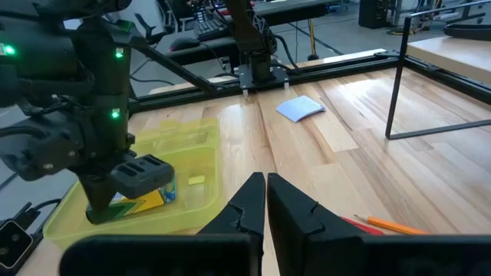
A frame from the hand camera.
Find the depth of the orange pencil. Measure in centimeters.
27.1 cm
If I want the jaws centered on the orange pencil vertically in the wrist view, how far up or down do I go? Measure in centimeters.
12.2 cm down
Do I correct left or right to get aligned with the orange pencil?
right
